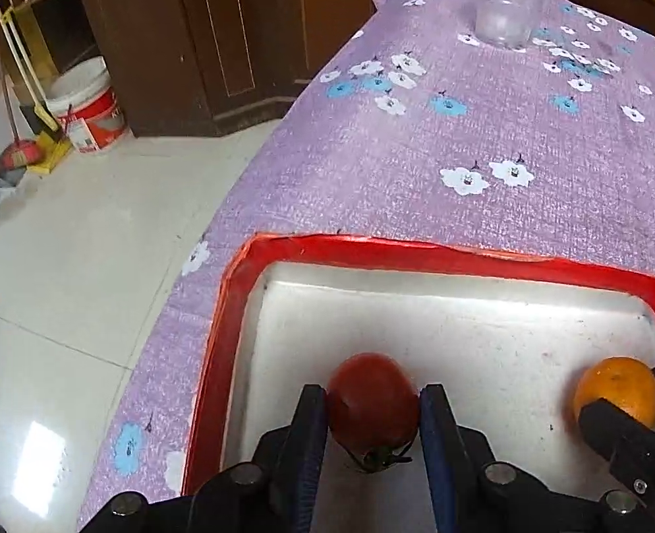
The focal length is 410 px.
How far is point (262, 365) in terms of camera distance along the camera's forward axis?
0.498ft

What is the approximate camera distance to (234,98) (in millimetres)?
1371

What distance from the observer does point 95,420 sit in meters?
0.91

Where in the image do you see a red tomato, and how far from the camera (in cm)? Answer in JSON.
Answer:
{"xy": [373, 405], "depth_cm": 11.4}

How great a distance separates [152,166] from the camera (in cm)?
141.6

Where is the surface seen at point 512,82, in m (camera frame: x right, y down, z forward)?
(0.144, -0.152, 0.279)

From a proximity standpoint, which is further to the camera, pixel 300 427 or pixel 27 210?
pixel 27 210

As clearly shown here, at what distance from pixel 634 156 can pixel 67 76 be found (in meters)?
1.93

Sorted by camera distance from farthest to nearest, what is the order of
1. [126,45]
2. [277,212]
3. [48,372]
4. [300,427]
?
[126,45], [48,372], [277,212], [300,427]

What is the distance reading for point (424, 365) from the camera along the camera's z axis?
149 mm

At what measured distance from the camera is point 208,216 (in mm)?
1249

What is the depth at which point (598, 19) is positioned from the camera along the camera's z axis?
378 mm

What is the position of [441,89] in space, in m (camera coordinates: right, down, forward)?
(0.080, -0.130, 0.267)

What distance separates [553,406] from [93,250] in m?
1.40

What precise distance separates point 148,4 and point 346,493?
1.38m

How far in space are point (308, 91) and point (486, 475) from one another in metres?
0.28

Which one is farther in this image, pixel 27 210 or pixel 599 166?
pixel 27 210

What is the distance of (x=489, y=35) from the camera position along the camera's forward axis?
316mm
